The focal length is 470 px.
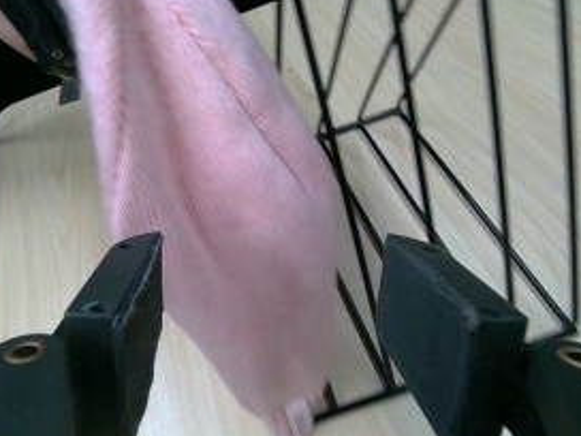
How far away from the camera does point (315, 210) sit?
15.3 centimetres

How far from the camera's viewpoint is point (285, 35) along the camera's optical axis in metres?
0.432

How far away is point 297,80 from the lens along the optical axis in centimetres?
39.0

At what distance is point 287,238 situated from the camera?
150 mm

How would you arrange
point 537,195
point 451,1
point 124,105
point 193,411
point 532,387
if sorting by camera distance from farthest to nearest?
point 451,1
point 537,195
point 193,411
point 124,105
point 532,387

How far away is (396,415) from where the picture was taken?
233 millimetres

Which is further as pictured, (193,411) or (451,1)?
(451,1)

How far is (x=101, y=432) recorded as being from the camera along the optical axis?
0.229 ft

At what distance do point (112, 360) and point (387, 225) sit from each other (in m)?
0.248

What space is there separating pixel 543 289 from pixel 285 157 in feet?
0.599

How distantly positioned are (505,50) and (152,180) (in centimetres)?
33.1

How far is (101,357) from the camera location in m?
0.066

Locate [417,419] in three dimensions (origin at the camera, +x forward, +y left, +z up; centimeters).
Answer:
(23.1, -6.0, -9.8)

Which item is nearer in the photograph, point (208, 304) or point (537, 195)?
point (208, 304)

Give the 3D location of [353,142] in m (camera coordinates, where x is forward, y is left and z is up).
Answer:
(0.342, -0.043, 0.054)

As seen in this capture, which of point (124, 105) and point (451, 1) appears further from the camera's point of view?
point (451, 1)

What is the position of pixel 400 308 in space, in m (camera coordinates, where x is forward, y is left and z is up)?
(0.095, -0.021, -0.018)

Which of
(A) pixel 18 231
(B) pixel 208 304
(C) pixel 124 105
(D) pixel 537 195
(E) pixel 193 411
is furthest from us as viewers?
(A) pixel 18 231

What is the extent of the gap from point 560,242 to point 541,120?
94mm

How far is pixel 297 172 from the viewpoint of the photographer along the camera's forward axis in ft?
0.491

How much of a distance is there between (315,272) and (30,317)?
0.230 metres

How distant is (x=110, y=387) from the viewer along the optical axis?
0.222 ft

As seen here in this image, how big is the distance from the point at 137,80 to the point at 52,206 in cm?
26.6
